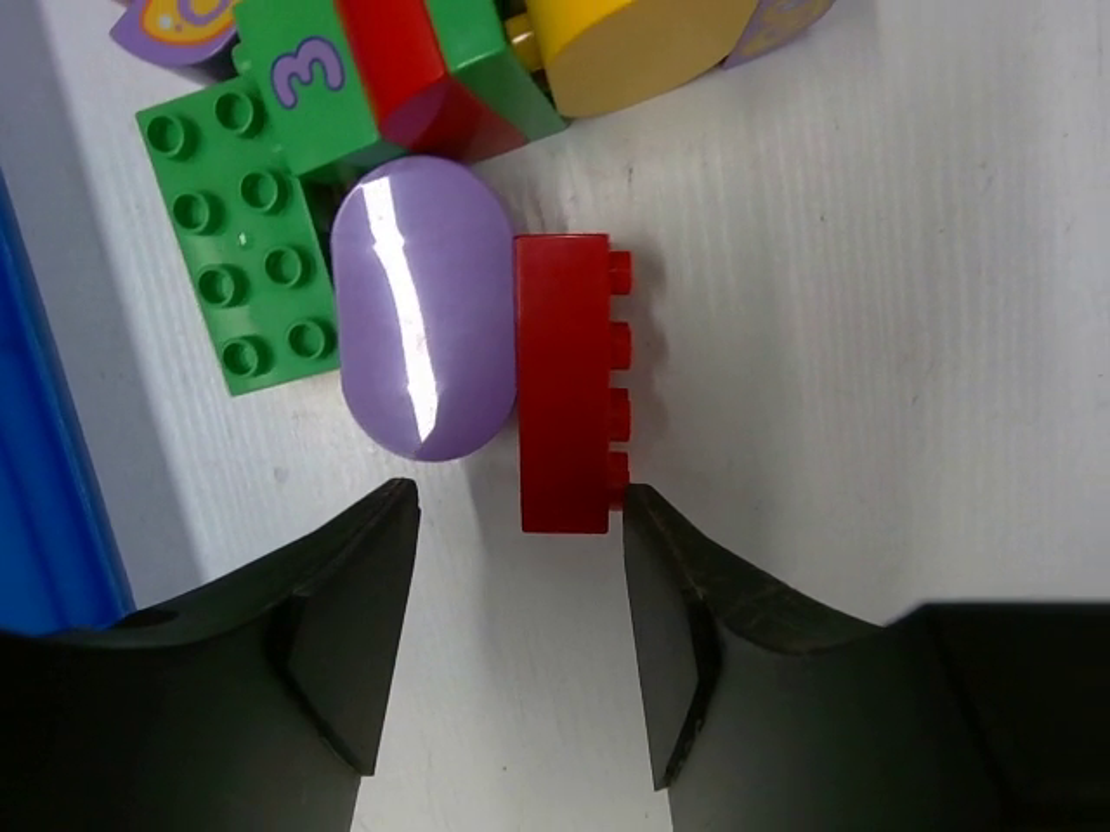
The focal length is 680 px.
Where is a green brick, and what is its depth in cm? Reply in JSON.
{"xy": [479, 56], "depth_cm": 10.2}
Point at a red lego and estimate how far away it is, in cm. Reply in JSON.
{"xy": [568, 273], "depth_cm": 13.5}
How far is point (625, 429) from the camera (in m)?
0.15
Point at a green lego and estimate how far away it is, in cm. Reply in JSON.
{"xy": [240, 215], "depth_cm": 14.5}
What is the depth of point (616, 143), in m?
0.16
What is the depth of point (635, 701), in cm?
18.9
